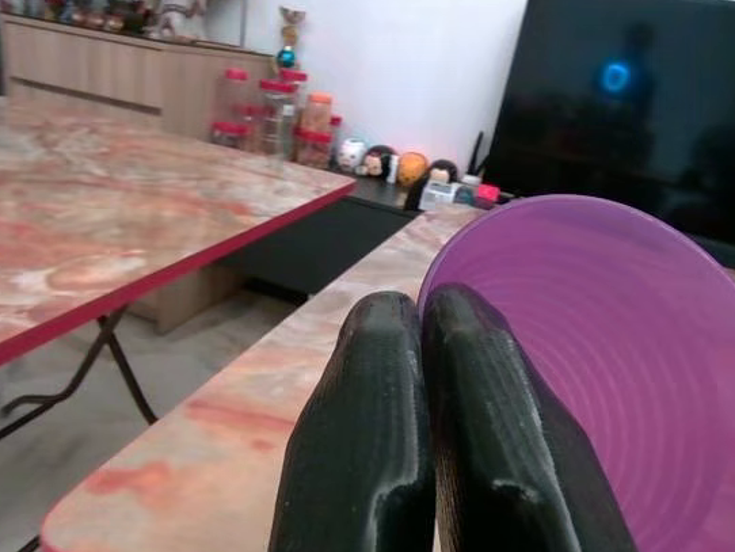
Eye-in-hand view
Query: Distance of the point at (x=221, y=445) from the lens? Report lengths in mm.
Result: 340 mm
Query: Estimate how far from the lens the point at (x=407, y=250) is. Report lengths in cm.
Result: 74.0 cm
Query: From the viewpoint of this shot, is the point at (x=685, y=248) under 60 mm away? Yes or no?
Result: no
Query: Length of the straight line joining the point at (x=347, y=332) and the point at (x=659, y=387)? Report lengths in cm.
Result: 8.2 cm
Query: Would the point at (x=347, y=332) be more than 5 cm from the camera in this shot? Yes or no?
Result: yes
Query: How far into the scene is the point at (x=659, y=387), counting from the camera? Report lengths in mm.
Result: 122 mm
